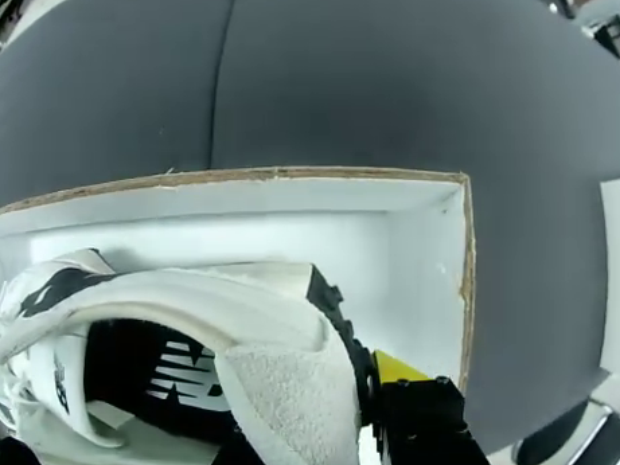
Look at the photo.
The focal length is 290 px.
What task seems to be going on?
A shoe is being placed into or taken out of an open box.
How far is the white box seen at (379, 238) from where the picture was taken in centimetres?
20.7 centimetres.
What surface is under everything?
A dark grey padded-looking surface
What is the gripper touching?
It seems to be gripping the heel of a white and black shoe.
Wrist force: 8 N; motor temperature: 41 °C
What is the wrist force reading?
8 N
